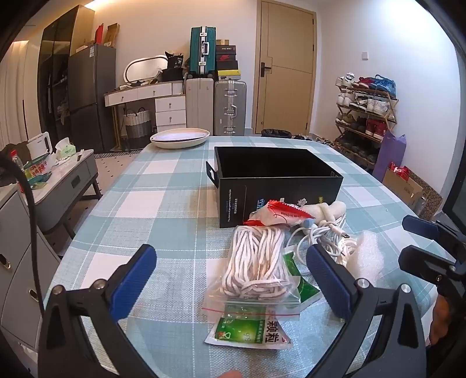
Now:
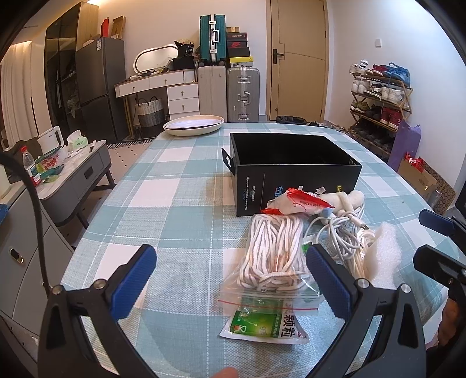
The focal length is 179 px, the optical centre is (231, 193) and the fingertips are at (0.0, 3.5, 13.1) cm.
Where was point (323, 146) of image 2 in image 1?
[305, 159]
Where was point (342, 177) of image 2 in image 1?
[323, 189]
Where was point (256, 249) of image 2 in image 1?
[238, 258]
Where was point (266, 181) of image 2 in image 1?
[248, 193]
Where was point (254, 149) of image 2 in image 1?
[237, 163]
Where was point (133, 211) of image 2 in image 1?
[119, 222]
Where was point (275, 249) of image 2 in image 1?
[256, 258]
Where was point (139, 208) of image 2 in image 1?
[124, 219]
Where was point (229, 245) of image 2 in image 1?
[212, 255]
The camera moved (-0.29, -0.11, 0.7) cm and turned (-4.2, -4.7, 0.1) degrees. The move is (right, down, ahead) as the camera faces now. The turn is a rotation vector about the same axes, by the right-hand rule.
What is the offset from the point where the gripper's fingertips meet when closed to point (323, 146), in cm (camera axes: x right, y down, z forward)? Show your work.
Match in image 1: (305, 159)
Lens distortion: too large to triangulate
Depth ≈ 28.9 cm
Right of the camera ≈ 16.7 cm
Down from the camera ≈ -8.7 cm
Offset = (right, down, depth) - fingertips = (16.7, -8.7, 28.9) - (0.0, 3.5, 13.1) = (16.7, -12.2, 15.8) cm
Is that point where the fingertips would close? no
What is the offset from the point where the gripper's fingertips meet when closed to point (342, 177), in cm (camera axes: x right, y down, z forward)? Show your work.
Match in image 1: (323, 189)
Lens distortion: too large to triangulate
Depth ≈ 20.7 cm
Right of the camera ≈ 14.8 cm
Down from the camera ≈ -2.1 cm
Offset = (right, down, depth) - fingertips = (14.8, -2.1, 20.7) - (0.0, 3.5, 13.1) = (14.8, -5.6, 7.6) cm
Is that point where the fingertips would close? no
